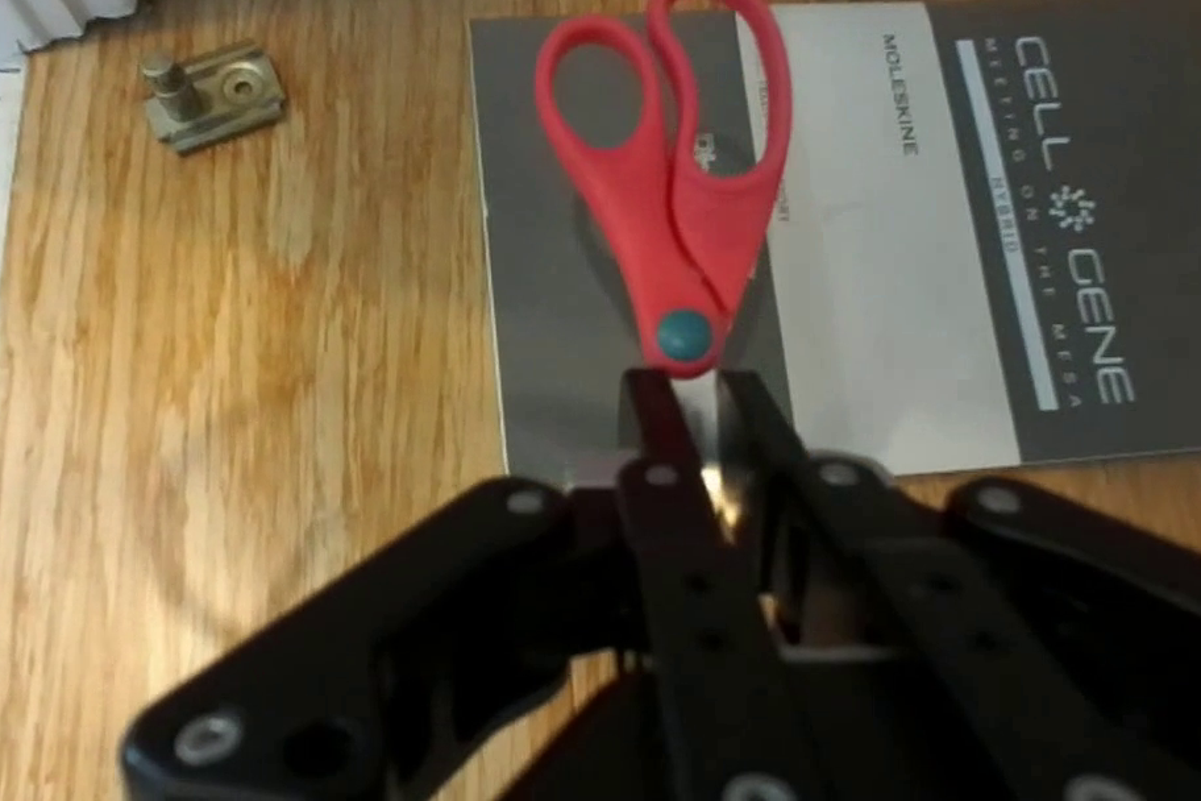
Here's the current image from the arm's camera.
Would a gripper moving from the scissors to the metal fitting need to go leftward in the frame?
yes
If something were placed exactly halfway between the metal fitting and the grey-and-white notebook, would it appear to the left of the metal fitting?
no
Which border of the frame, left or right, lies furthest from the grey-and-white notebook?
left
